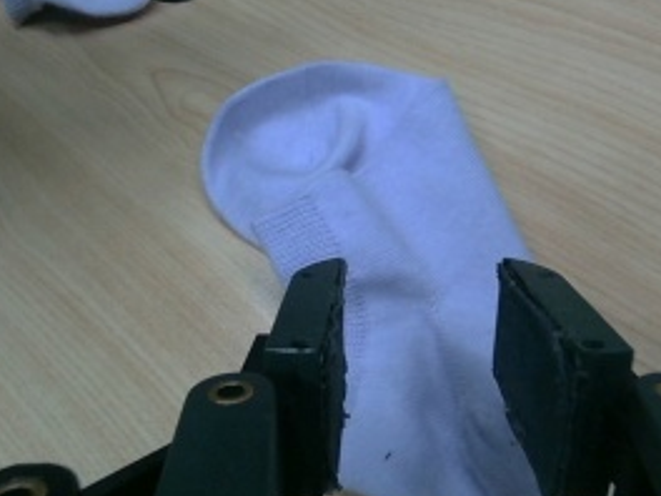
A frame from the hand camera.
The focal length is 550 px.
the sock at (371,181) observed depth: 7 in.
sensor-to-point (379,98) distance: 7 in.
the sock at (371,181)–point (131,434) distance: 4 in.
